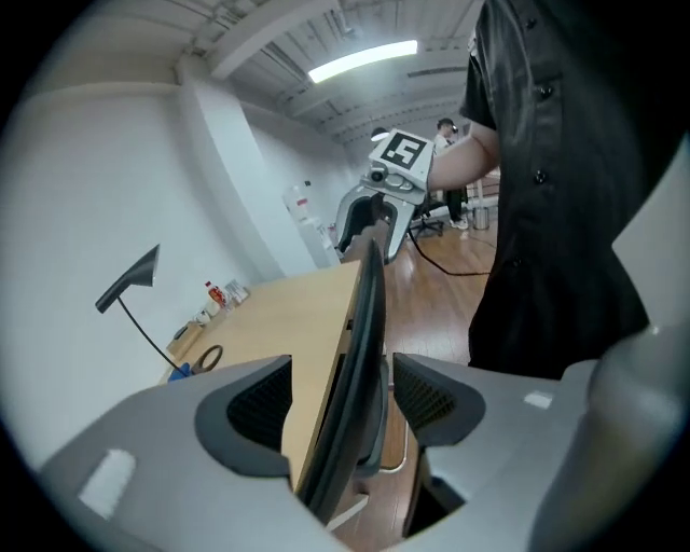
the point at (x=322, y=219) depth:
3.0 metres
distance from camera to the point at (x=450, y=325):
1.1 metres
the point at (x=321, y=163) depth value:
3.4 metres
